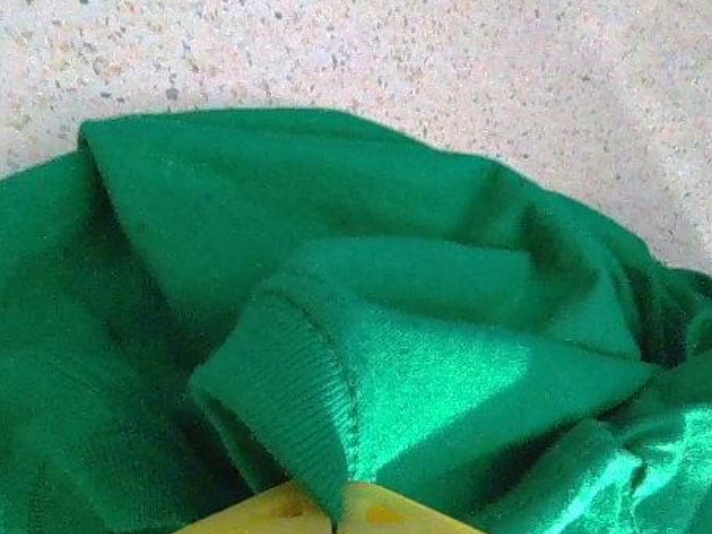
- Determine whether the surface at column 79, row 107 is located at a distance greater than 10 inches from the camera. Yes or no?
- no
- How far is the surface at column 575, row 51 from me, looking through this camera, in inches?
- 14.4 inches
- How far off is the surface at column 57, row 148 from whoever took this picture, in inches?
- 6.9 inches
